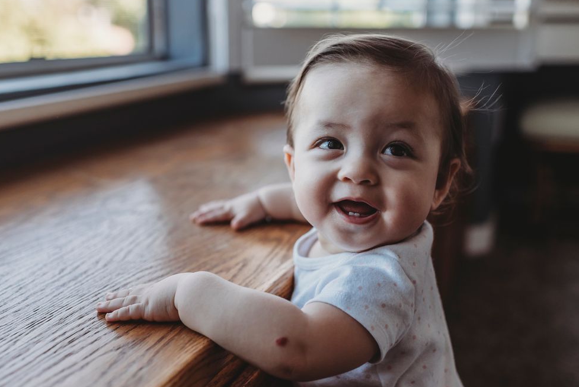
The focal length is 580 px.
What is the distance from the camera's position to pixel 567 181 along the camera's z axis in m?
2.53

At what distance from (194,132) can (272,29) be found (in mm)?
440

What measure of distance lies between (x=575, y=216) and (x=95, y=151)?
2.13 metres

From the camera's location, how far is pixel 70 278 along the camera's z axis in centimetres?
58

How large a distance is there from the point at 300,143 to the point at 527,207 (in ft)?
7.37

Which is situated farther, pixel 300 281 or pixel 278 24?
pixel 278 24

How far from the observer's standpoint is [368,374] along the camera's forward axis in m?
0.55

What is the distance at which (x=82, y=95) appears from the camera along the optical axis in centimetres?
117

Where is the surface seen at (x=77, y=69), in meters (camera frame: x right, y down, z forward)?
(-0.51, -0.30, 1.38)

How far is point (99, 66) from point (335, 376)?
3.84ft

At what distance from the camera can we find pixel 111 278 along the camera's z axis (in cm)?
59

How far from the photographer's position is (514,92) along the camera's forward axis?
258cm

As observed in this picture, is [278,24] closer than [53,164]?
No

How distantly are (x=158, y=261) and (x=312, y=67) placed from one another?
10.5 inches

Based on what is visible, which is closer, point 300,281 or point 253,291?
point 253,291

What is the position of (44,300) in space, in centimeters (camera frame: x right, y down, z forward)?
(-23, 10, 53)

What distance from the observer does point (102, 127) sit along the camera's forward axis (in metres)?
1.30

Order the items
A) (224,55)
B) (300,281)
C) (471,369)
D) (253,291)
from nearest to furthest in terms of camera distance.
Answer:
1. (253,291)
2. (300,281)
3. (471,369)
4. (224,55)

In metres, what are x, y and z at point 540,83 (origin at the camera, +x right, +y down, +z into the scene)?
(1.11, -0.48, 2.59)

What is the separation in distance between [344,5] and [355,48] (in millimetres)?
1277

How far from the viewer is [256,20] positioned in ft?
5.72

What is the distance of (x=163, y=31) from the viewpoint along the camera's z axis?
5.74 ft

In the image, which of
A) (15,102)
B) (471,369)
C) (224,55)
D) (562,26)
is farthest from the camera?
(562,26)
